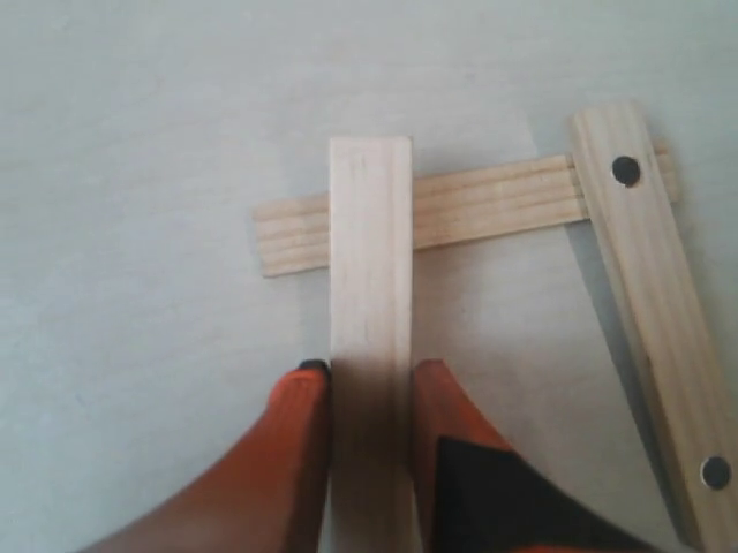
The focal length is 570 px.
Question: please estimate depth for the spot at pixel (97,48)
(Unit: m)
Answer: 0.149

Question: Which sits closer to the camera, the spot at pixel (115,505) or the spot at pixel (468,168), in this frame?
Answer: spot at pixel (115,505)

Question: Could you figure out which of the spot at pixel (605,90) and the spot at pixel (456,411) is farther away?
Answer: spot at pixel (605,90)

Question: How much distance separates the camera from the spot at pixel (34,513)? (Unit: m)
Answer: 0.125

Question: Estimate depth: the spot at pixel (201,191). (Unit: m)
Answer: 0.144

